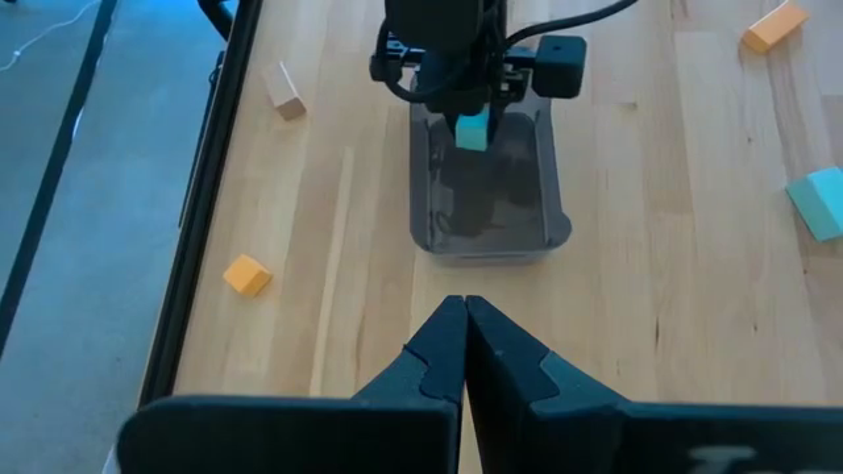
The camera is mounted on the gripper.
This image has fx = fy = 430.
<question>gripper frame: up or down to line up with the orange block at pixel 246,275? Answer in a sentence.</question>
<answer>Shift down.</answer>
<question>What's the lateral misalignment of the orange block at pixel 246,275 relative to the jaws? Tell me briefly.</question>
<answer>Something like 197 mm to the left.</answer>
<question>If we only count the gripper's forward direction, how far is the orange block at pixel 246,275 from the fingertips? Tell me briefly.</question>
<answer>306 mm along the approach axis.</answer>
